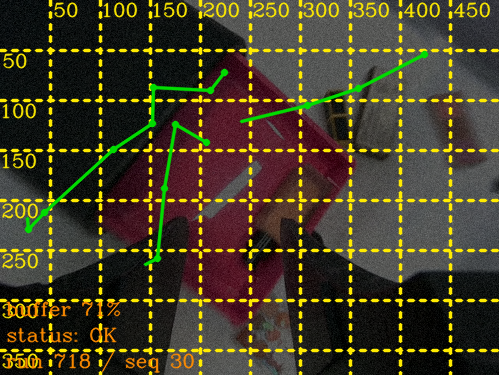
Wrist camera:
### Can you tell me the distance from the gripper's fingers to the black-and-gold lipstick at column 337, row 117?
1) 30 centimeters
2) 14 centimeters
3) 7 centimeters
1

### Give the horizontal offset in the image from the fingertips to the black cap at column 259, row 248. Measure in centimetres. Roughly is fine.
right: 2 centimeters

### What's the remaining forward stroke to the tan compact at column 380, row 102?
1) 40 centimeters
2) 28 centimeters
2

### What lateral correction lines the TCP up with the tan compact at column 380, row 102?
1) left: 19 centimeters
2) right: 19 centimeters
2

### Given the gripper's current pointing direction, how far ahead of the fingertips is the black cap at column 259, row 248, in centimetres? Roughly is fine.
4 centimeters

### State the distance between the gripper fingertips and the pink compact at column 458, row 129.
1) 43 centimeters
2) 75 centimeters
1

